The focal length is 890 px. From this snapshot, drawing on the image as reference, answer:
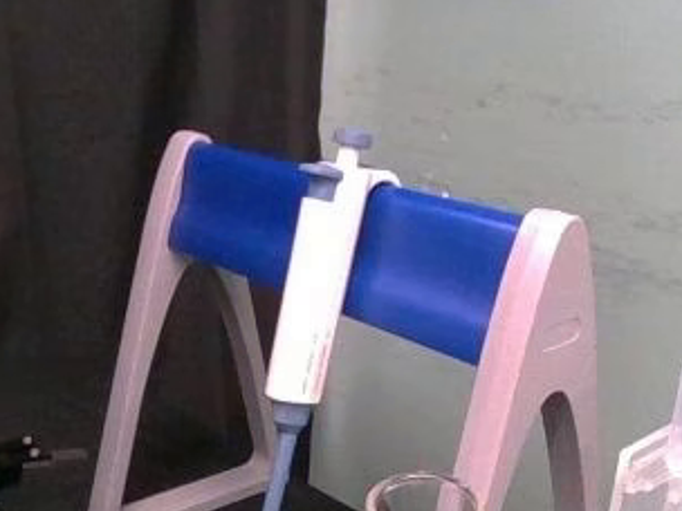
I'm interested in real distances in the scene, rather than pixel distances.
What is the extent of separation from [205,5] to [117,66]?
0.104m

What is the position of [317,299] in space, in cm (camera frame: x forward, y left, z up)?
(43.0, 1.1, -2.2)

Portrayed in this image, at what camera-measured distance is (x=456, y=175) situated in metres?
0.902

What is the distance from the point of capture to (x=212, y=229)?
0.536m

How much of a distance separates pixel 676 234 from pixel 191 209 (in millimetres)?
423

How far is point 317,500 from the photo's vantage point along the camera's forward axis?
664mm

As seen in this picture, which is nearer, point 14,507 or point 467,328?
point 467,328

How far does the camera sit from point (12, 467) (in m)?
0.455

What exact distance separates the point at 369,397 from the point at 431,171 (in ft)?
0.940

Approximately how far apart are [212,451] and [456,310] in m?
0.391

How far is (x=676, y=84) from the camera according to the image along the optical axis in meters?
0.733

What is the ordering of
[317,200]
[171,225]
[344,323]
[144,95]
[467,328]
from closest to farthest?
[467,328]
[317,200]
[171,225]
[144,95]
[344,323]

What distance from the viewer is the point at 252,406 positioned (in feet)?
2.173

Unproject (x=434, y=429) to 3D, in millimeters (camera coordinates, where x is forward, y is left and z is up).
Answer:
(978, -104, -195)

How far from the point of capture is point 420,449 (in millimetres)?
996

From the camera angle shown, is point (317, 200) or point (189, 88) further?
point (189, 88)

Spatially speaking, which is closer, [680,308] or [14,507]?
[14,507]

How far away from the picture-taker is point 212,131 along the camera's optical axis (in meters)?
0.912

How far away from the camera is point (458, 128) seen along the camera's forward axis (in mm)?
891

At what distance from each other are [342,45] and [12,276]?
42.1 centimetres

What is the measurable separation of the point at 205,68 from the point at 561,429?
0.598 metres

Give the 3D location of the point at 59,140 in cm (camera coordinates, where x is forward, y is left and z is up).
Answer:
(85.4, 26.8, 10.9)

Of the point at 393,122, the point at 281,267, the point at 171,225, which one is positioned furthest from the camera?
the point at 393,122
